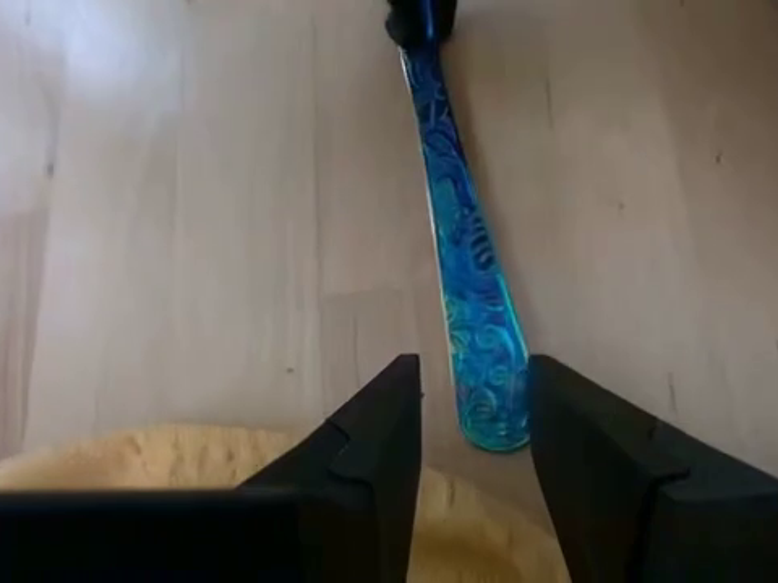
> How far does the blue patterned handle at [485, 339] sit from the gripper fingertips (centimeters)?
1.6
